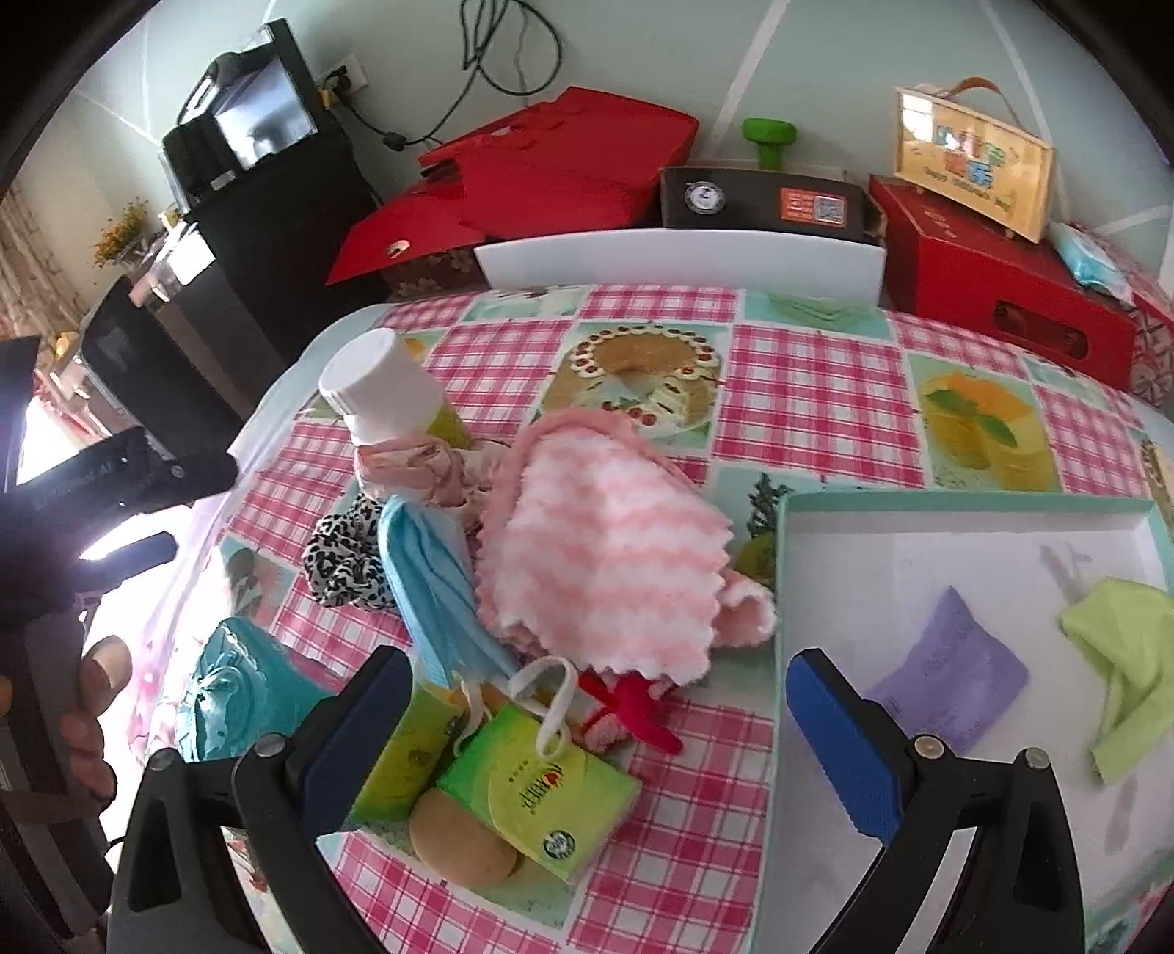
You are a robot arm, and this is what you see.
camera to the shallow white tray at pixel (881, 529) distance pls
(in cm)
18.7
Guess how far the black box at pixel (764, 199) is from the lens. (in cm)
29.3
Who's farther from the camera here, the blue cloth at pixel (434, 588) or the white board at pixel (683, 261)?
white board
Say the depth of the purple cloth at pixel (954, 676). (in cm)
12.9
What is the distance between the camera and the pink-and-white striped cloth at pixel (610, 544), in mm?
193
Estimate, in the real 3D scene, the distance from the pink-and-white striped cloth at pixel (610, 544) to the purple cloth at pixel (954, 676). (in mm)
160
